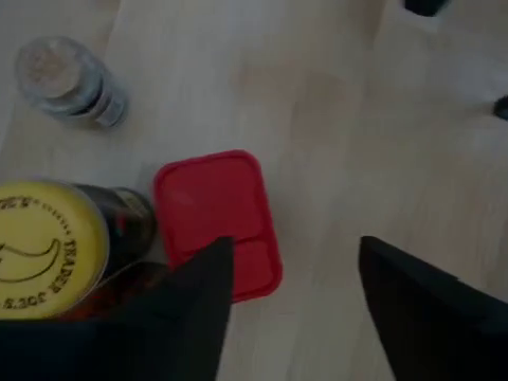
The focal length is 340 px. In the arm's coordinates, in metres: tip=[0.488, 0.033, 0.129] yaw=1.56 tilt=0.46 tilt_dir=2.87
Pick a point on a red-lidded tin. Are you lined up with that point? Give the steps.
Red-lidded tin: pixel (217, 220)
Spot straight below the gripper: (277, 242)
Error right in the picture ≈ -0.026 m
Error up in the picture ≈ 0.009 m
Picture right, in the arm's axes = (cos(yaw), sin(yaw)) = (cos(1.56), sin(1.56)) = (0.011, 1.000)
Picture up, in the arm's axes = (-sin(yaw), cos(yaw)) = (-1.000, 0.011)
Move = error right · picture right + error up · picture up = -0.026 · (0.011, 1.000) + 0.009 · (-1.000, 0.011) = (-0.009, -0.026) m
Goal = tip + move = (0.488, 0.033) + (-0.009, -0.026) = (0.479, 0.007) m
Distance to move = √((-0.009)² + (-0.026)²) = 0.028 m
Lined up (within 0.02 m)? 0.028 ≥ 0.02, so no
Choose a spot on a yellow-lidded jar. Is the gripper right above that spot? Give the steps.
Yellow-lidded jar: pixel (26, 247)
Spot straight below the gripper: (277, 242)
Error right in the picture ≈ -0.088 m
Error up in the picture ≈ 0.000 m
Picture right, in the arm's axes = (cos(yaw), sin(yaw)) = (cos(1.56), sin(1.56)) = (0.011, 1.000)
Picture up, in the arm's axes = (-sin(yaw), cos(yaw)) = (-1.000, 0.011)
Move = error right · picture right + error up · picture up = -0.088 · (0.011, 1.000) + 0.000 · (-1.000, 0.011) = (-0.001, -0.088) m
Goal = tip + move = (0.488, 0.033) + (-0.001, -0.088) = (0.487, -0.055) m
Distance to move = √((-0.001)² + (-0.088)²) = 0.088 m
Lined up (within 0.02 m)? 0.088 ≥ 0.02, so no
